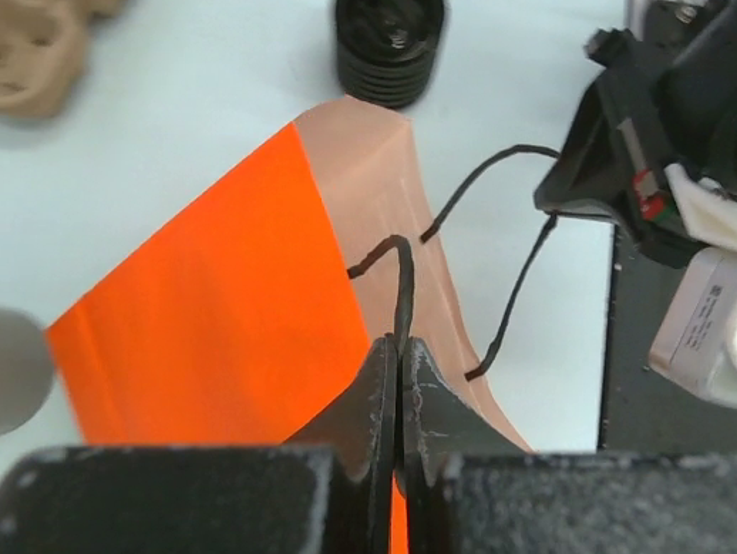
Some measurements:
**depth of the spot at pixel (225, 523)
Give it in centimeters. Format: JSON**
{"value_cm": 3.2}

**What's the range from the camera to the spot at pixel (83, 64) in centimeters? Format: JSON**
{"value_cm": 52.3}

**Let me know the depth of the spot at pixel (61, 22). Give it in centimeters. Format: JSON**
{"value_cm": 46.5}

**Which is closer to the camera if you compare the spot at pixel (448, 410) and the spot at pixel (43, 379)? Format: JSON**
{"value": "spot at pixel (448, 410)"}

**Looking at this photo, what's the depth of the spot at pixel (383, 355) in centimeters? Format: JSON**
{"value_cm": 12.9}

